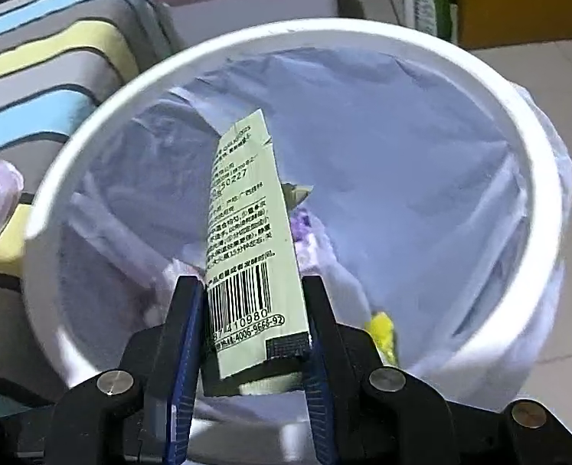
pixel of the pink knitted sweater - No pink knitted sweater visible.
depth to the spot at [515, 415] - 2.8in.
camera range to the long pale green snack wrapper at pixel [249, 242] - 4.7in.
